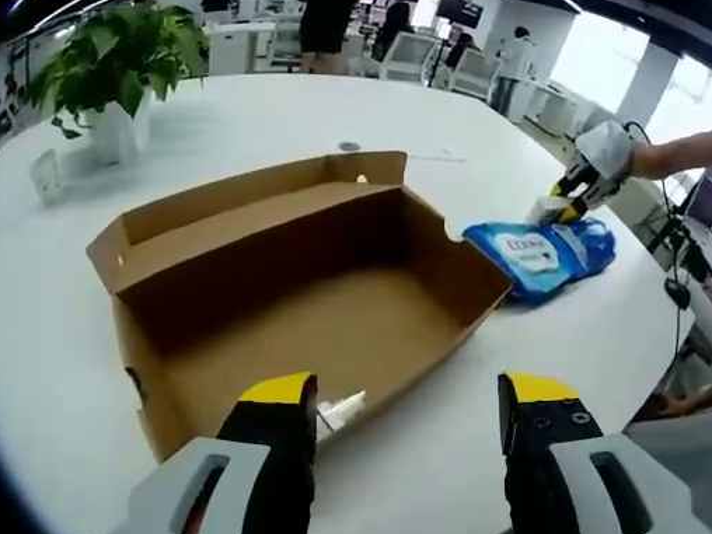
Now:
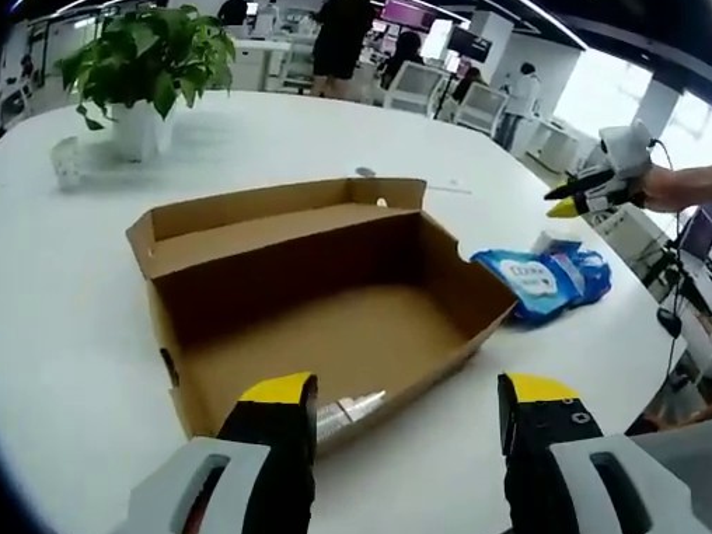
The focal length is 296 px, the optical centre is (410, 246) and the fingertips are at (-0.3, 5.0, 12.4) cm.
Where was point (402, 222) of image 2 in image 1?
[383, 199]
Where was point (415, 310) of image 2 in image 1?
[403, 294]
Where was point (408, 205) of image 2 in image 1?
[389, 180]
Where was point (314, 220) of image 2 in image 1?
[292, 204]
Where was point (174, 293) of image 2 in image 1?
[146, 301]
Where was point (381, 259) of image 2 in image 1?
[364, 242]
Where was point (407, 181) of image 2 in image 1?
[387, 154]
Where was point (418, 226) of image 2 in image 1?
[400, 202]
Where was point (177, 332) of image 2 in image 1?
[152, 341]
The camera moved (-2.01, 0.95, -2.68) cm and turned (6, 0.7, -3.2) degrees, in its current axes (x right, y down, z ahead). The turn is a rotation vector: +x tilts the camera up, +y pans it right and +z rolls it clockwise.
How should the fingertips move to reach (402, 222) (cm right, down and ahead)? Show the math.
Same point in image 1: (383, 199)
Lens distortion: small
Corrected for the turn = (383, 199) rotated by (-6, -0.7, 3.2) degrees = (381, 229)
Parallax in x = 381 - 402 = -21 px
Pixels from centre = 381 - 410 = -29 px
Depth = (focal length * move right - pixels from centre * move ahead) / parallax = (296 * (-2.01) - (-29) * (-2.68)) / (-21) = (-594.96 - 77.72) / (-21) = -672.68 / (-21) = 32.0 cm
Right of the camera = (x - centre x) * depth / focal length = (402 - 410) * 32.0 / 296 = -0.9 cm
Down from the camera = (y - centre y) * depth / focal length = (222 - 246) * 32.0 / 296 = -2.6 cm
Offset = (right, down, depth) - fingertips = (-0.9, -2.6, 32.0) - (-0.3, 5.0, 12.4) = (-0.6, -7.6, 19.6) cm
Would closing now pinch that exact spot? no
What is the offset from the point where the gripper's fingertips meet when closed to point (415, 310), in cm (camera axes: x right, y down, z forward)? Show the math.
Same point in image 1: (403, 294)
Lens distortion: small
Corrected for the turn = (403, 294) rotated by (-6, -0.7, 3.2) degrees = (396, 326)
Parallax in x = 396 - 415 = -19 px
Pixels from centre = 396 - 410 = -14 px
Depth = (focal length * move right - pixels from centre * move ahead) / parallax = (296 * (-2.01) - (-14) * (-2.68)) / (-19) = (-594.96 - 37.52) / (-19) = -632.48 / (-19) = 33.3 cm
Right of the camera = (x - centre x) * depth / focal length = (415 - 410) * 33.3 / 296 = 0.6 cm
Down from the camera = (y - centre y) * depth / focal length = (310 - 246) * 33.3 / 296 = 7.2 cm
Offset = (right, down, depth) - fingertips = (0.6, 7.2, 33.3) - (-0.3, 5.0, 12.4) = (0.9, 2.2, 20.9) cm
Would closing now pinch that exact spot? no
